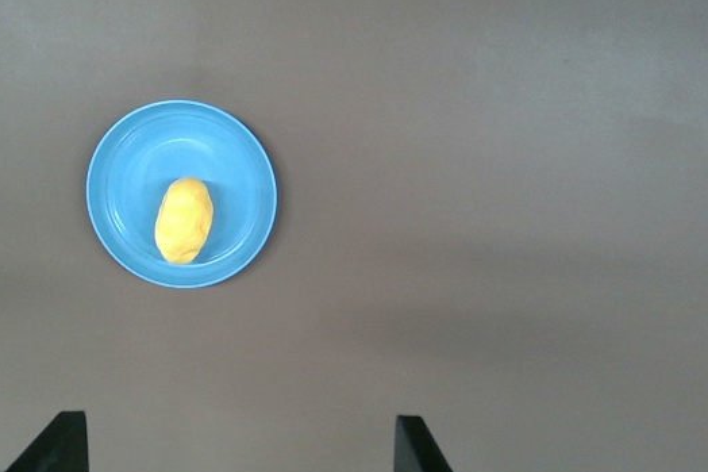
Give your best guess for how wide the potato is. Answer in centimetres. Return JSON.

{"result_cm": 5.4}

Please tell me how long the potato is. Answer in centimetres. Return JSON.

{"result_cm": 8.6}

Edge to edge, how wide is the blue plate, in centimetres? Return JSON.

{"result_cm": 20.0}

